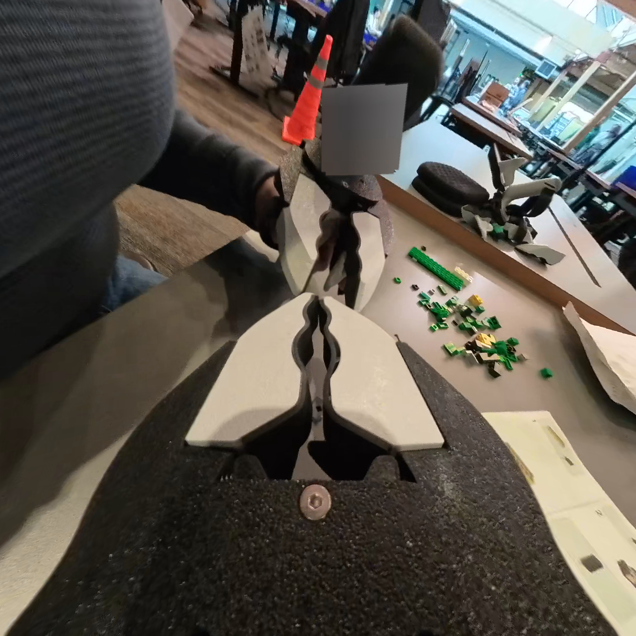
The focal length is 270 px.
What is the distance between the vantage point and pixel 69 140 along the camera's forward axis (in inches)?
4.05

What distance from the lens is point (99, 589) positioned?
40 millimetres

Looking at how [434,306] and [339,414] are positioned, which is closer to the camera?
[339,414]

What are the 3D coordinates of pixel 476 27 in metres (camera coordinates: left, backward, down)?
(-2.509, -4.215, -4.591)

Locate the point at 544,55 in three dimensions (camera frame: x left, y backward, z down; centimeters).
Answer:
(-371.8, -437.5, -429.9)

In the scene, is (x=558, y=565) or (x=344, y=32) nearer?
(x=558, y=565)

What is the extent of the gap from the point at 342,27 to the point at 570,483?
3333mm

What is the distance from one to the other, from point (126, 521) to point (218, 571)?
2.2 centimetres

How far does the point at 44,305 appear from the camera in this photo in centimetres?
17.1

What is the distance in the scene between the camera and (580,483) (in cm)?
25.7

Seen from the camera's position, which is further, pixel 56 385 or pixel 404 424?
pixel 56 385

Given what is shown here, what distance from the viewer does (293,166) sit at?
0.185 meters

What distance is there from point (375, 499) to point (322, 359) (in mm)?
188

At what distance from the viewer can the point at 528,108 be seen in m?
4.716

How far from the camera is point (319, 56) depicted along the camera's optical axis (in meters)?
1.883

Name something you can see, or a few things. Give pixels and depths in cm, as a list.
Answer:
- torn paper bag [606, 358]: 35.3 cm
- headset [453, 185]: 50.4 cm
- long green plate [435, 268]: 41.1 cm

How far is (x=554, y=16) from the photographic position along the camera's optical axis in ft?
13.602

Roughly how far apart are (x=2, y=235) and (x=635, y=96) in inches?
292.19
